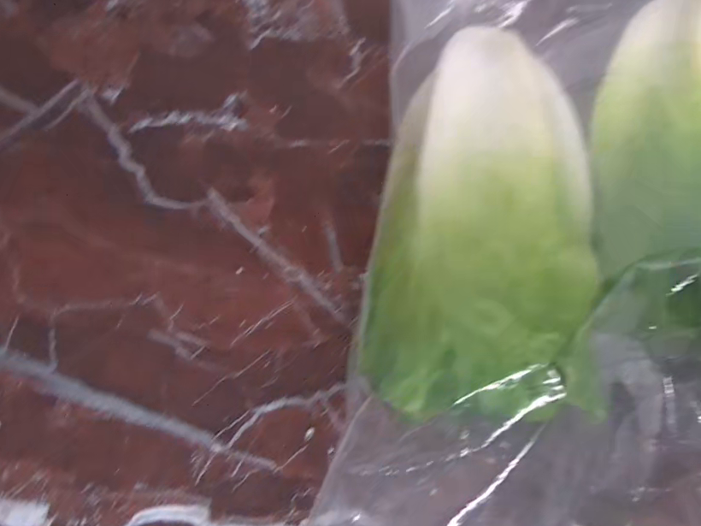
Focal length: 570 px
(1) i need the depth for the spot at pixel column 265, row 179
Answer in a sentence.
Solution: In camera coordinates, the spot at pixel column 265, row 179 has a depth of 12.5 inches.
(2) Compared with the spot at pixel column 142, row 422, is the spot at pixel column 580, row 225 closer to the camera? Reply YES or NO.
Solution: YES
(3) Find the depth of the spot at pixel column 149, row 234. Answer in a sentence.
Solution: The estimated depth of the spot at pixel column 149, row 234 from the camera is 12.1 inches.
